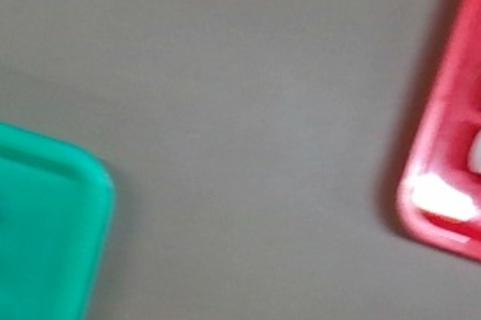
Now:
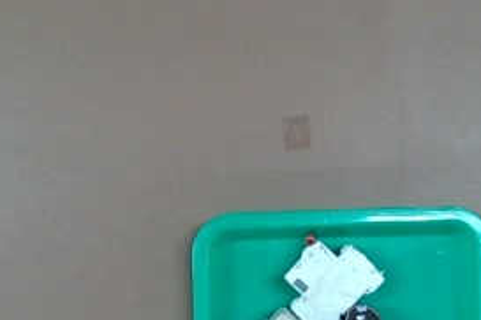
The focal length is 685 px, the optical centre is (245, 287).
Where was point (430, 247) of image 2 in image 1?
[44, 185]
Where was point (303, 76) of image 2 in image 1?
out of view
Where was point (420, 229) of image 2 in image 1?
[33, 160]
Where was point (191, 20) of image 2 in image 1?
out of view
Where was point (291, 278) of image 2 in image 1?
out of view
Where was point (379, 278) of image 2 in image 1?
out of view
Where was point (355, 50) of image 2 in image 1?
out of view
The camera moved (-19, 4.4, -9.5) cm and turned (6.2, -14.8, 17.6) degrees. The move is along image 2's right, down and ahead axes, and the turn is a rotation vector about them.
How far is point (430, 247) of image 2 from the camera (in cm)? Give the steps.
Same point in image 1: (44, 185)
Lens distortion: small
With the camera's turn undone = (44, 185) rotated by (-6.2, 14.8, -17.6) degrees = (216, 298)
Parallax in x = 216 - 430 = -214 px
Pixels from centre = 216 - 245 = -29 px
Depth = (focal length * move right - pixels from centre * move ahead) / parallax = (685 * (-19) - (-29) * (-9.5)) / (-214) = (-13015 - 275.5) / (-214) = -13290.5 / (-214) = 62.1 cm
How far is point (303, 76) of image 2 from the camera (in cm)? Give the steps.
Same point in image 1: out of view, so can't triangulate
Estimated depth ≈ 61.3 cm
